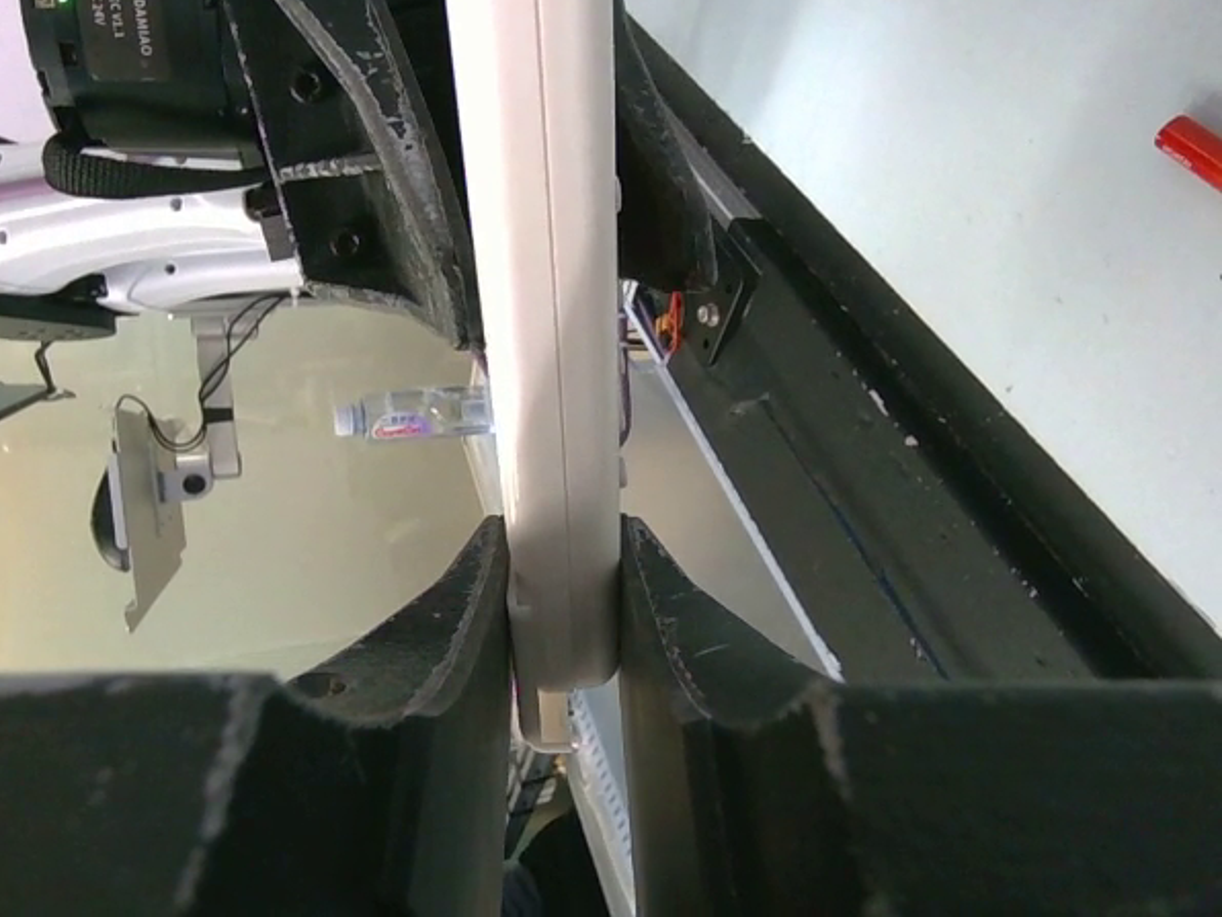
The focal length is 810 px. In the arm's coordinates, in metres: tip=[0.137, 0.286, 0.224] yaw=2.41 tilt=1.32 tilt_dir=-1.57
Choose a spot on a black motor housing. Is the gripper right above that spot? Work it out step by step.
Black motor housing: pixel (115, 25)
Spot straight below the gripper: right of the image
Error right in the image ≈ -0.106 m
Error up in the image ≈ 0.118 m
Image right, in the arm's axes = (cos(yaw), sin(yaw)) = (cos(2.41), sin(2.41)) = (-0.744, 0.668)
Image up, in the arm's axes = (-sin(yaw), cos(yaw)) = (-0.668, -0.744)
Move = error right × image right + error up × image up = -0.106 × (-0.744, 0.668) + 0.118 × (-0.668, -0.744) = (0.000, -0.159) m
Goal = tip + move = (0.137, 0.286) + (0.000, -0.159) = (0.137, 0.127) m
Distance to move = √(0.000² + (-0.159)²) = 0.159 m
Lined up (within 0.02 m)? 0.159 ≥ 0.02, so no
